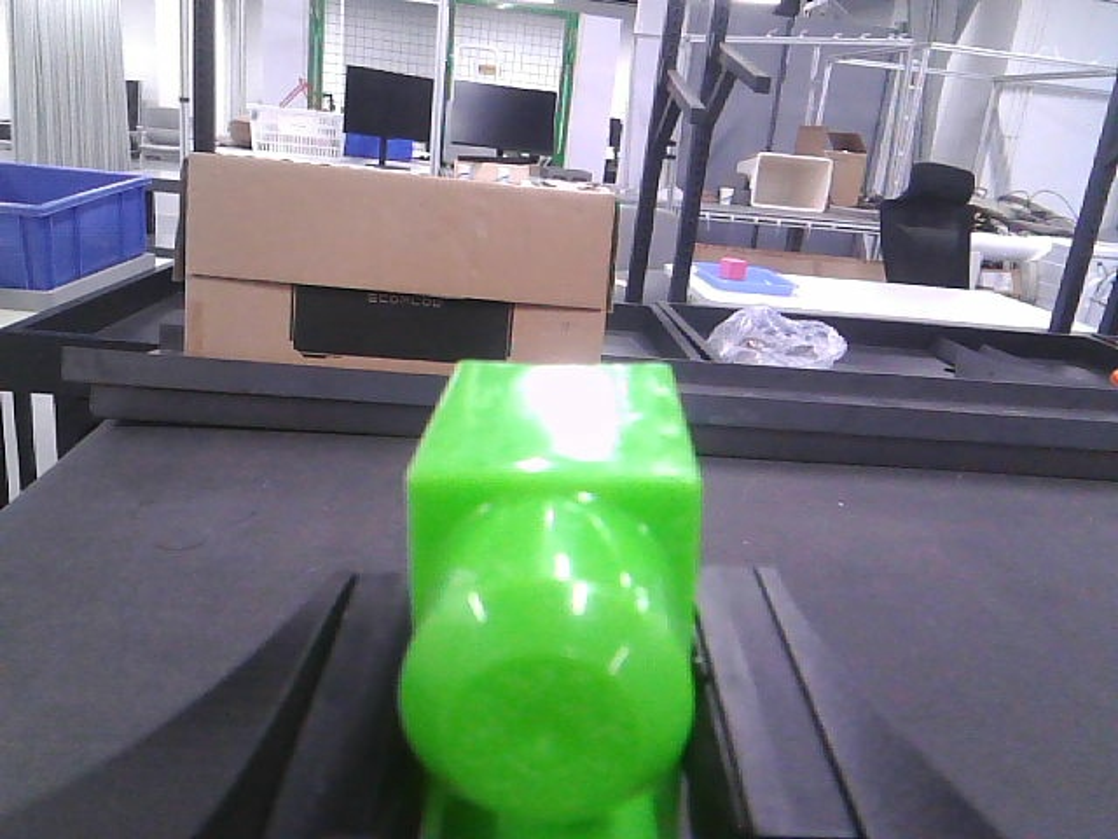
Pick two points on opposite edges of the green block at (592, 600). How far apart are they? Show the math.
Real size ≈ 3.0 cm
Edge pixels: (410, 599), (695, 601)
Apparent size = √((695 − 410)² + (601 − 599)²) = 285 px
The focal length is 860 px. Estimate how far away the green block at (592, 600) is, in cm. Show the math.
Distance = focal length × real size / apparent size = 860 × 3.0 / 285 = 9.1 cm
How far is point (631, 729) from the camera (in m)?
0.084
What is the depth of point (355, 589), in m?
0.108
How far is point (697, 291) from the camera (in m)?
2.185
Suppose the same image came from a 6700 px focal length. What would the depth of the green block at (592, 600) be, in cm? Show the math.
Distance = focal length × real size / apparent size = 6700 × 3.0 / 285 = 70.5 cm
